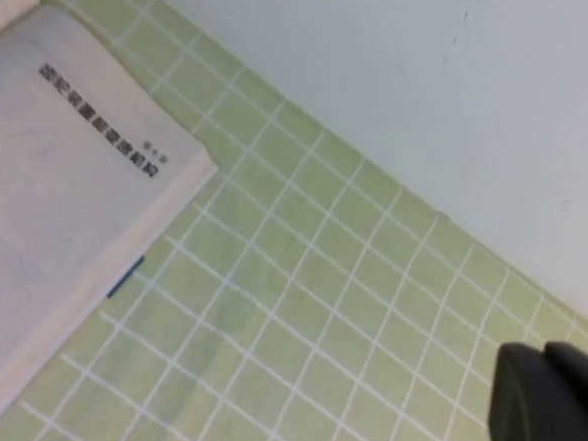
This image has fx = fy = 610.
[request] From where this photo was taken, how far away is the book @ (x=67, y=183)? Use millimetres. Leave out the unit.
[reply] 449
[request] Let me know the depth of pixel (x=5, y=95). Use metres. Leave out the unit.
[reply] 0.442
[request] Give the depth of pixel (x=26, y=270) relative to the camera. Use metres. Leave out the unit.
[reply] 0.417
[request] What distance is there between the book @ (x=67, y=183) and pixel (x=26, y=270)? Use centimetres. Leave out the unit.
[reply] 7.1
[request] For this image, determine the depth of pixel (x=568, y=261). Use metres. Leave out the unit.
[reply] 0.600
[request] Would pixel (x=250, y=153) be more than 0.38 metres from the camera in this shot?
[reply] Yes.
